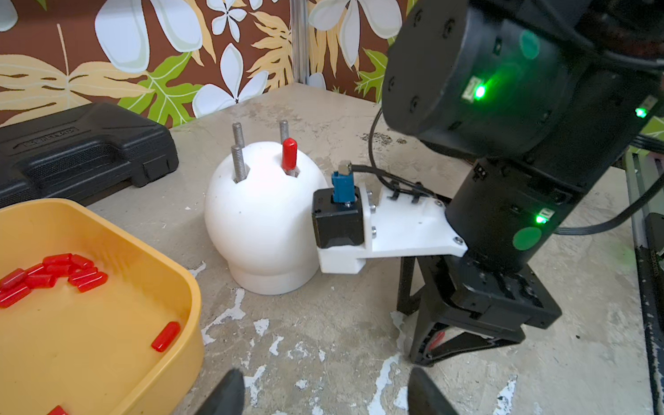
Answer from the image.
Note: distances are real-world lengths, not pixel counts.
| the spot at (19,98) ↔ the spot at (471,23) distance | 58.6 centimetres. |
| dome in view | True. |
